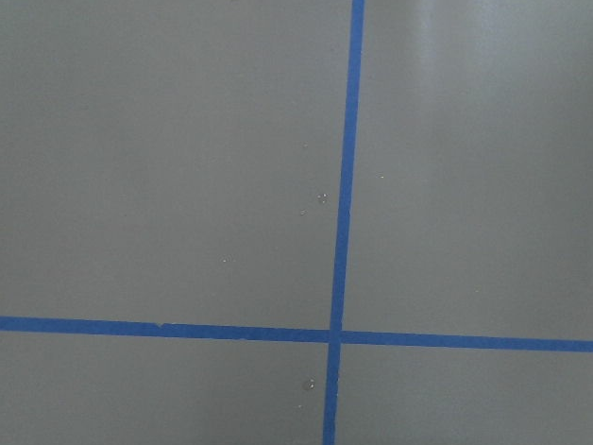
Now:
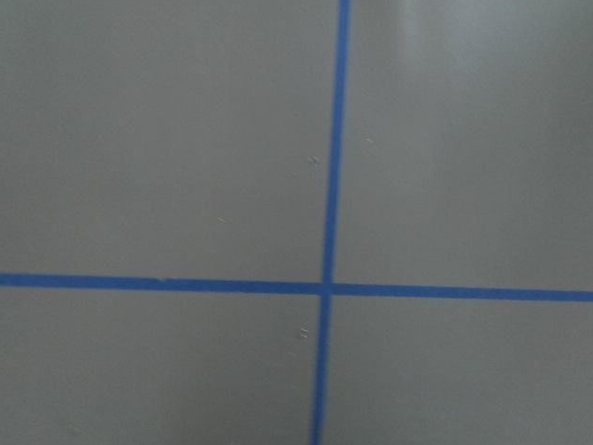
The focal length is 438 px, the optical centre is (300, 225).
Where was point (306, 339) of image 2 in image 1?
[312, 390]
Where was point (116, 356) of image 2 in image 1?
[110, 407]
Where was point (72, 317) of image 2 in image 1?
[64, 365]
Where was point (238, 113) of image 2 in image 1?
[245, 148]
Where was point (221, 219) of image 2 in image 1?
[224, 261]
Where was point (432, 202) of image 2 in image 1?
[449, 244]
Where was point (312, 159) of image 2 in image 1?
[322, 197]
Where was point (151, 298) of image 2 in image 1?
[148, 345]
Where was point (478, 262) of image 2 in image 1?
[497, 308]
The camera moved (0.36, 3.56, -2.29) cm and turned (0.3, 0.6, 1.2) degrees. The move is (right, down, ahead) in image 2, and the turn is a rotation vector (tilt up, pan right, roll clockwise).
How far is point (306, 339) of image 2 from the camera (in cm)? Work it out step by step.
Match in image 1: (312, 390)
Lens distortion: small
Without the rotation = (312, 390) rotated by (-0.3, -0.6, -1.2) degrees = (311, 392)
Disparity in y = 392 - 339 = 53 px
Pixels from centre = 392 - 225 = 167 px
Depth = (focal length * move down - pixels from centre * move ahead) / disparity = (438 * 3.56 - 167 * (-2.29)) / 53 = (1559.28 - (-382.43)) / 53 = 1941.71 / 53 = 36.6 cm
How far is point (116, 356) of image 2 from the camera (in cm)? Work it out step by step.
Match in image 1: (110, 407)
Lens distortion: small
Without the rotation = (110, 407) rotated by (-0.3, -0.6, -1.2) degrees = (108, 415)
Disparity in y = 415 - 356 = 59 px
Pixels from centre = 415 - 225 = 190 px
Depth = (focal length * move down - pixels from centre * move ahead) / disparity = (438 * 3.56 - 190 * (-2.29)) / 59 = (1559.28 - (-435.1)) / 59 = 1994.38 / 59 = 33.8 cm
